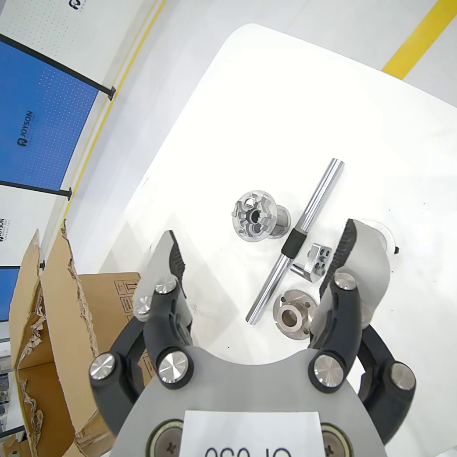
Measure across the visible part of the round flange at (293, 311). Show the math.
Physical span ≈ 5.2 cm
Endpoints: (287, 336), (299, 290)
Apparent span = sqrt((299 - 287)^2 + (336 - 290)^2) = 48 px
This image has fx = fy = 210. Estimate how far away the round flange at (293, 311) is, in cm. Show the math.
Distance from the camera = focal length * physical span / apparent span = 210 * 5.2 / 48 = 22.8 cm
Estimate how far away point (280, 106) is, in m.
0.291
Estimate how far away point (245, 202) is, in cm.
24.0
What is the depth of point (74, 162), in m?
2.550
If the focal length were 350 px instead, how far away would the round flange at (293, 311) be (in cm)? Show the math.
Distance from the camera = focal length * physical span / apparent span = 350 * 5.2 / 48 = 37.9 cm
